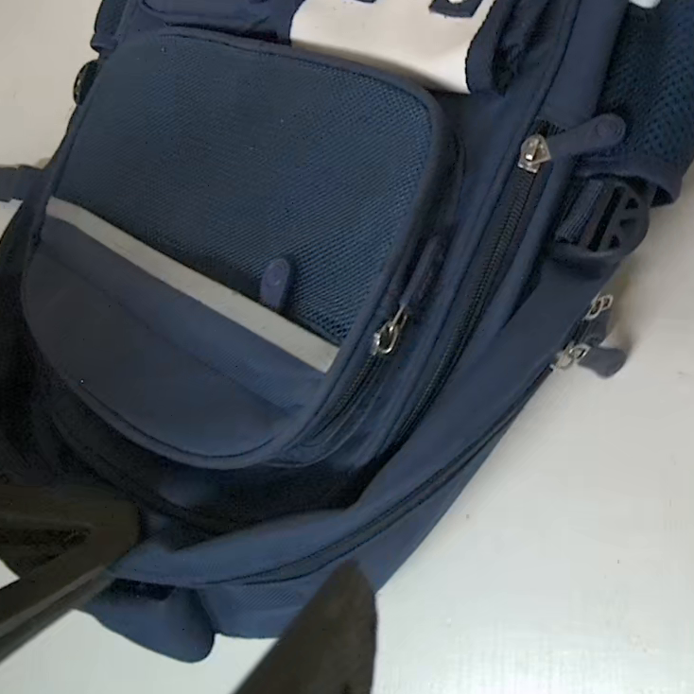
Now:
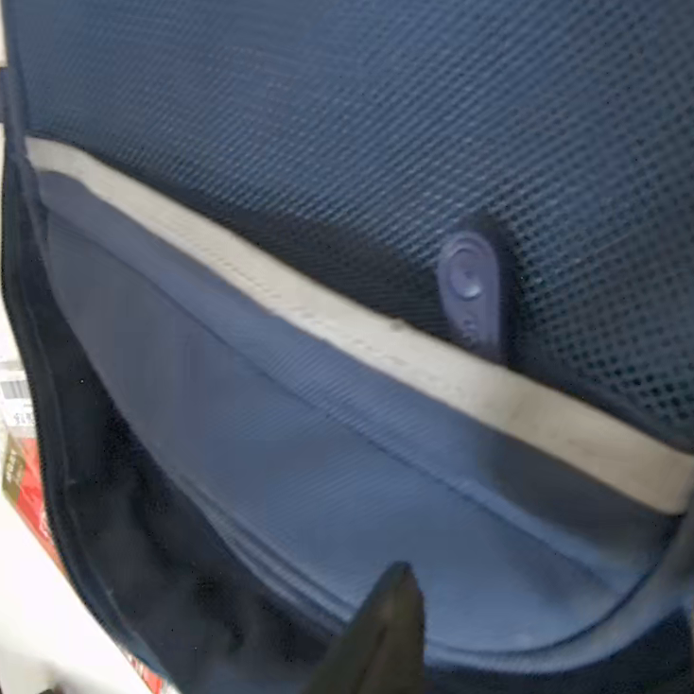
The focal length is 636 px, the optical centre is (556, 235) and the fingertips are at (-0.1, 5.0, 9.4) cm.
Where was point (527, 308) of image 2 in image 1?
[296, 292]
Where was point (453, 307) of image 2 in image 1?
[264, 290]
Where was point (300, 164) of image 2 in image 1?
[215, 217]
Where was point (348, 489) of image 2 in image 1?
[179, 378]
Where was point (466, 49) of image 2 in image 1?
[304, 190]
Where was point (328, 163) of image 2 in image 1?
[228, 218]
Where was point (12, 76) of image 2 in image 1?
[55, 166]
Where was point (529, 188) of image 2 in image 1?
[311, 246]
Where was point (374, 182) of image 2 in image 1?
[245, 238]
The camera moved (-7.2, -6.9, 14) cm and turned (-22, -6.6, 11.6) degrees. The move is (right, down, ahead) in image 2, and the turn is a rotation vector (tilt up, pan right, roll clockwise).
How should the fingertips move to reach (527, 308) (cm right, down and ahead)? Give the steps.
In image 1: (296, 292)
Lens distortion: small
Corrected for the turn = (296, 292) rotated by (22, 6.6, -11.6) degrees = (365, 91)
Disparity in y = 91 - 308 = -217 px
Pixels from centre = 91 - 235 = -144 px
Depth = (focal length · move down - pixels from centre · move ahead) / disparity = (636 · (-6.9) - (-144) · 14) / (-217) = (-4388.4 - (-2016)) / (-217) = -2372.4 / (-217) = 10.9 cm
Right of the camera = (x - centre x) · depth / focal length = (527 - 556) · 10.9 / 636 = -0.5 cm
Down from the camera = (y - centre y) · depth / focal length = (308 - 235) · 10.9 / 636 = 1.3 cm
Offset = (right, down, depth) - fingertips = (-0.5, 1.3, 10.9) - (-0.1, 5.0, 9.4) = (-0.4, -3.7, 1.5) cm
Would closing now pinch that exact spot? no
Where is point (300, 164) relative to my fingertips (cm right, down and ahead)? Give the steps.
In image 1: (215, 217)
Lens distortion: small
Corrected for the turn = (215, 217) rotated by (22, 6.6, -11.6) degrees = (264, 33)
Disparity in y = 33 - 164 = -131 px
Pixels from centre = 33 - 235 = -202 px
Depth = (focal length · move down - pixels from centre · move ahead) / disparity = (636 · (-6.9) - (-202) · 14) / (-131) = (-4388.4 - (-2828)) / (-131) = -1560.4 / (-131) = 11.9 cm
Right of the camera = (x - centre x) · depth / focal length = (300 - 556) · 11.9 / 636 = -4.8 cm
Down from the camera = (y - centre y) · depth / focal length = (164 - 235) · 11.9 / 636 = -1.3 cm
Offset = (right, down, depth) - fingertips = (-4.8, -1.3, 11.9) - (-0.1, 5.0, 9.4) = (-4.7, -6.3, 2.5) cm
Would closing now pinch that exact spot? no
